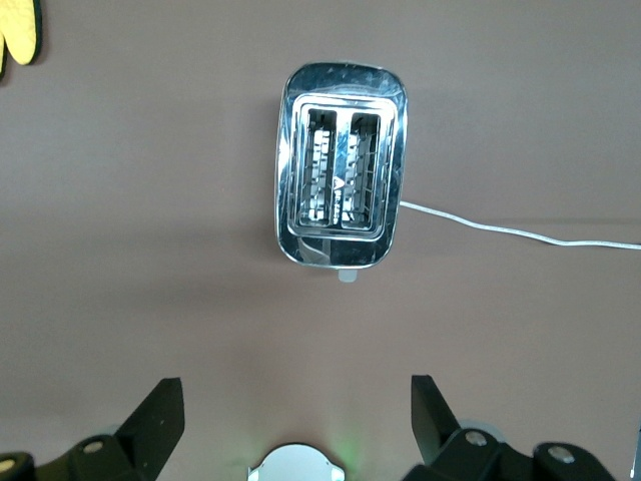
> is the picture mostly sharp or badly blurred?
mostly sharp
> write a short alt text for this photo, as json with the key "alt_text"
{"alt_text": "top-down view of a shiny two-slot toaster with a white cord on a plain surface, with black gripper fingers at the bottom edge"}
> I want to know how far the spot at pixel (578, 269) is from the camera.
0.687 metres
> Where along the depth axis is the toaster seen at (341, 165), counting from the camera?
0.473 metres
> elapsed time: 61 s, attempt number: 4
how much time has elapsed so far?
61 s have elapsed so far.
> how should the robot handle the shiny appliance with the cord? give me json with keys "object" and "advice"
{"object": "toaster", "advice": "grip it by the outer sides, keep out of the slots, and avoid tugging the cord"}
